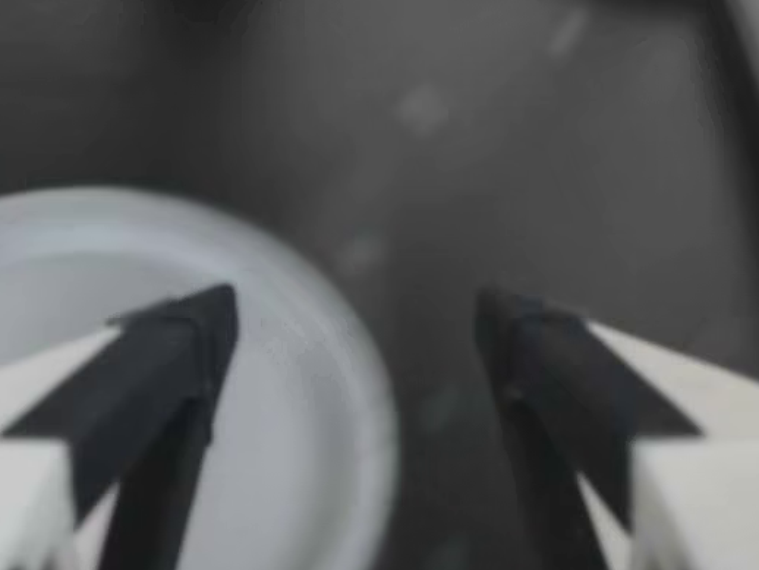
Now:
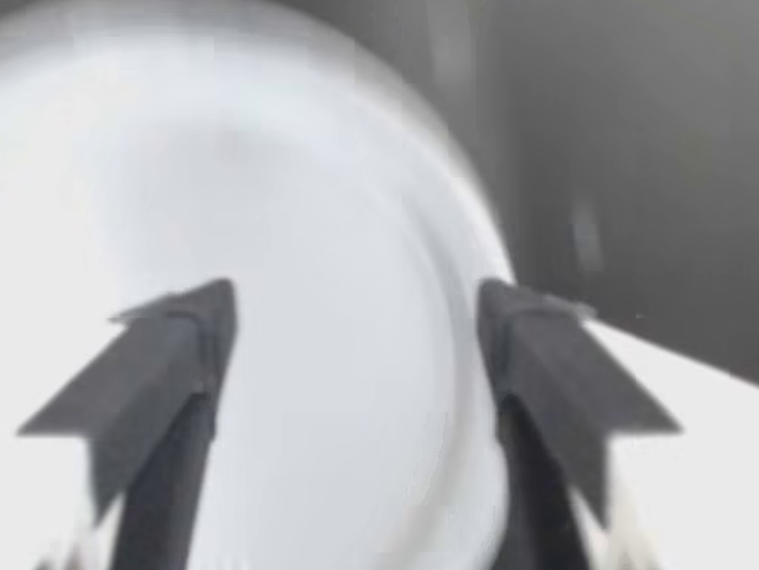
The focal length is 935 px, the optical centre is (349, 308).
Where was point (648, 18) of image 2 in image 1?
[520, 262]
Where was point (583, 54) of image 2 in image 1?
[471, 279]
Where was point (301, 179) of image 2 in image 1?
[246, 335]
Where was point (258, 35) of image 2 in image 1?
[226, 224]
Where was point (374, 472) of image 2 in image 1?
out of view
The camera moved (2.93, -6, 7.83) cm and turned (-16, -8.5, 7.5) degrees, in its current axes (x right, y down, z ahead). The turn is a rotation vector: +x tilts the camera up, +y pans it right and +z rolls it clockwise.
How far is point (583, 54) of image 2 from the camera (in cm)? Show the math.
In image 1: (471, 279)
Lens distortion: small
Without the rotation = (471, 279) rotated by (16, 8.5, -7.5) degrees = (604, -24)
Parallax in y = -24 - 54 = -78 px
Pixels from centre = -24 - 308 = -332 px
Depth = (focal length × move down - pixels from centre × move ahead) / parallax = (935 × (-6) - (-332) × 7.83) / (-78) = (-5610 - (-2599.56)) / (-78) = -3010.44 / (-78) = 38.6 cm
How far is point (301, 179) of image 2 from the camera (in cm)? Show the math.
In image 1: (246, 335)
Lens distortion: small
Without the rotation = (246, 335) rotated by (16, 8.5, -7.5) degrees = (372, 74)
Parallax in y = 74 - 179 = -105 px
Pixels from centre = 74 - 308 = -234 px
Depth = (focal length × move down - pixels from centre × move ahead) / parallax = (935 × (-6) - (-234) × 7.83) / (-105) = (-5610 - (-1832.22)) / (-105) = -3777.78 / (-105) = 36.0 cm
